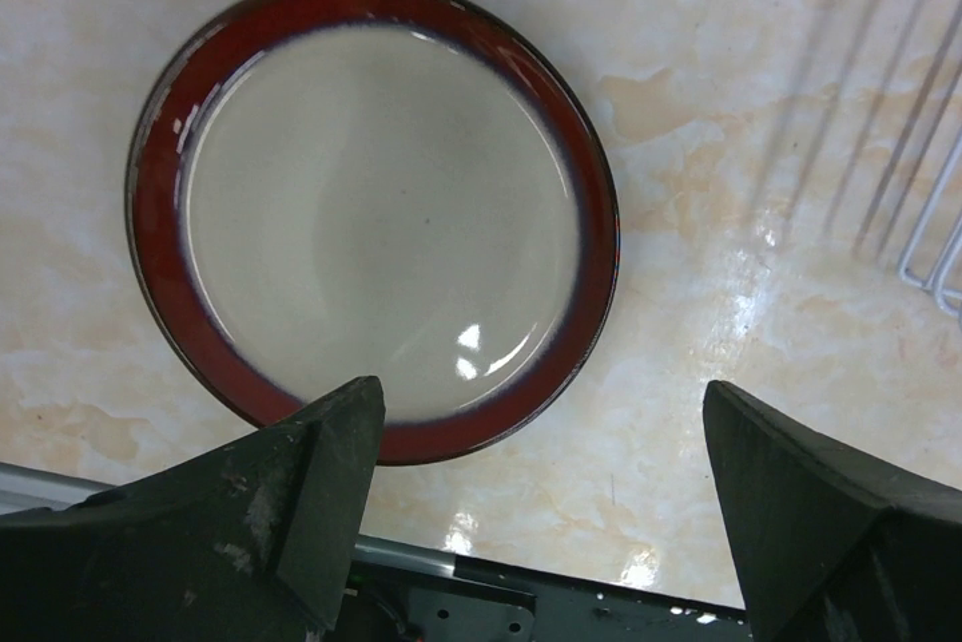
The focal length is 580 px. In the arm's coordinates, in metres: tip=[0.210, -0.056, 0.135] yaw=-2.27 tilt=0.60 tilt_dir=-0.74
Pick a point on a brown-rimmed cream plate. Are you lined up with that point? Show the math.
Brown-rimmed cream plate: pixel (378, 228)
Going straight down, the gripper lands at: (531, 291)
Gap right in the picture ≈ -0.069 m
Gap up in the picture ≈ 0.029 m
Picture right, in the arm's axes = (cos(yaw), sin(yaw)) = (cos(-2.27), sin(-2.27)) = (-0.644, -0.765)
Picture up, in the arm's axes = (-sin(yaw), cos(yaw)) = (0.765, -0.644)
Move = gap right × picture right + gap up × picture up = -0.069 × (-0.644, -0.765) + 0.029 × (0.765, -0.644) = (0.067, 0.034) m
Target = tip + move = (0.210, -0.056) + (0.067, 0.034) = (0.277, -0.022) m
Distance to move = √(0.067² + 0.034²) = 0.075 m
Lined up (within 0.02 m)? 0.075 ≥ 0.02, so no
